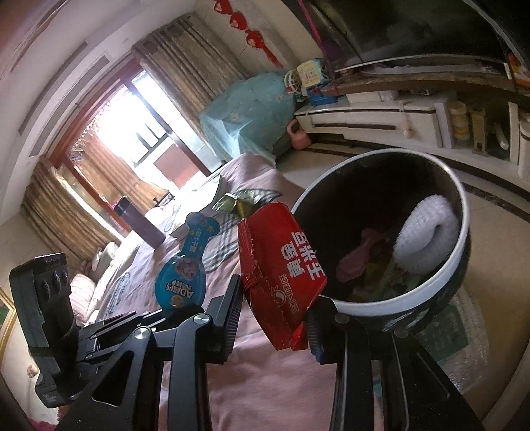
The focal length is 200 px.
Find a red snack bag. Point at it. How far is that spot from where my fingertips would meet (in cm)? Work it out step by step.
Where the fingertips would meet: pixel (270, 284), depth ≈ 12.9 cm
Red snack bag: pixel (284, 277), depth ≈ 9.1 cm
Forward = object depth − fingertip depth = 9.1 − 12.9 = -3.8 cm
Right of the fingertips ≈ 0.6 cm
Down from the fingertips ≈ -1.4 cm
Distance = √(forward² + right² + down²) = √((-3.8)² + 0.6² + (-1.4)²) = 4.1 cm
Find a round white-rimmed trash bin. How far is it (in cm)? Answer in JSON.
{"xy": [374, 189], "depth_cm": 25.2}
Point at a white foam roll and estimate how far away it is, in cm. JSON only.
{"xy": [427, 238], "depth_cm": 14.5}
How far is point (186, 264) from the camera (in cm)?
16.3
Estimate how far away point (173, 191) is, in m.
3.491
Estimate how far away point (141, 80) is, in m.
1.673
